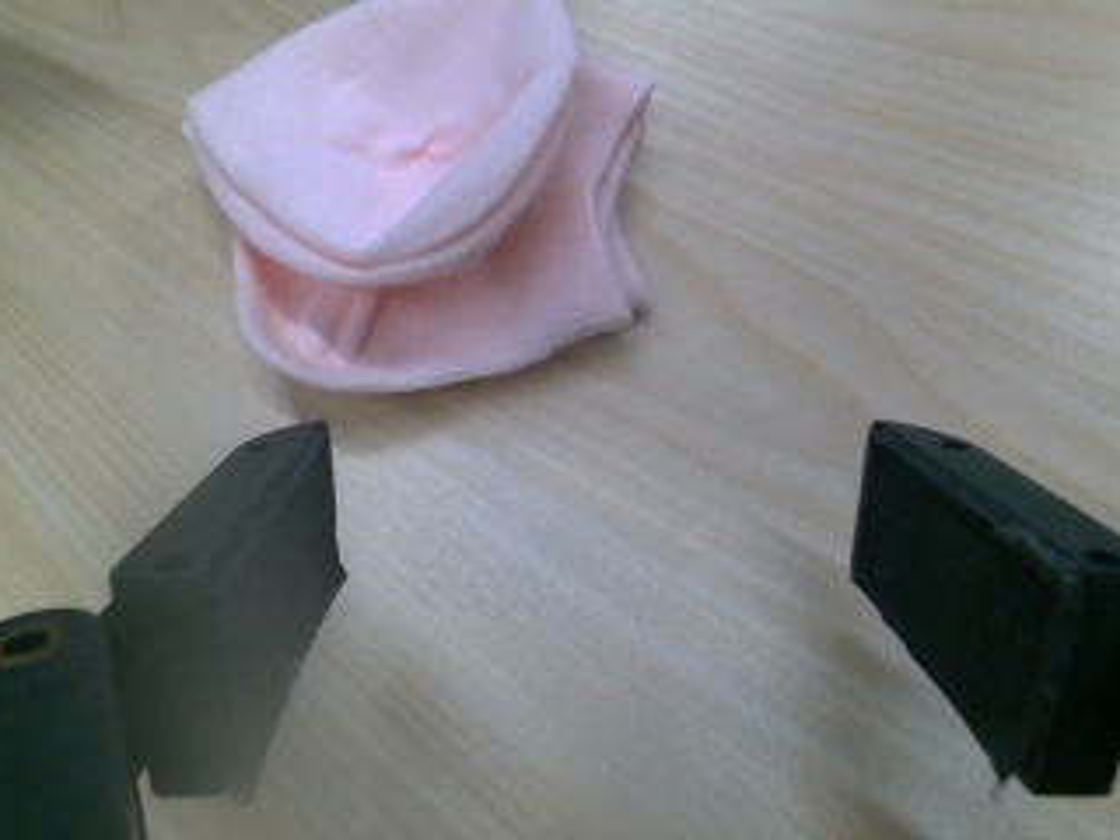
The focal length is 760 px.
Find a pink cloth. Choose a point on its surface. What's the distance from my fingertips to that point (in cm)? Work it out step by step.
Where the fingertips would meet: pixel (591, 463), depth: about 11.2 cm
Pink cloth: pixel (414, 138), depth: about 16.3 cm
Forward = object depth - fingertip depth = 16.3 - 11.2 = 5.1 cm
Right of the fingertips: about -3.4 cm
Down from the fingertips: about -6.7 cm
Total distance = sqrt(forward^2 + right^2 + down^2) = sqrt(5.1^2 + (-3.4)^2 + (-6.7)^2) = 9.1 cm
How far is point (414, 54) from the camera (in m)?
0.165
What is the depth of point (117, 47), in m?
0.221
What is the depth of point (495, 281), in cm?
14.5
